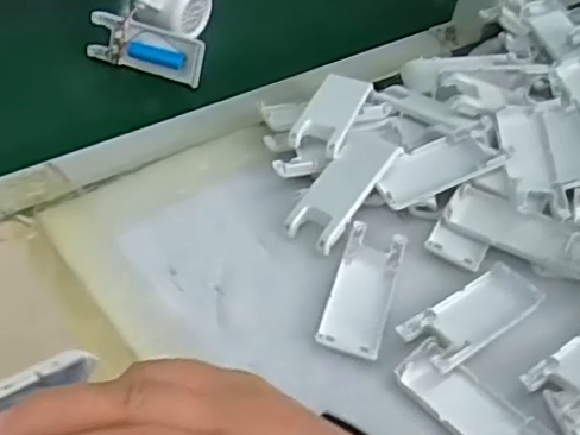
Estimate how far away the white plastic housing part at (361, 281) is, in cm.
50.5
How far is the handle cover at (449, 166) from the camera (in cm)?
56.4
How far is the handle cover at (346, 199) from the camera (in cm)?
55.0
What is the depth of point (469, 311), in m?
0.488
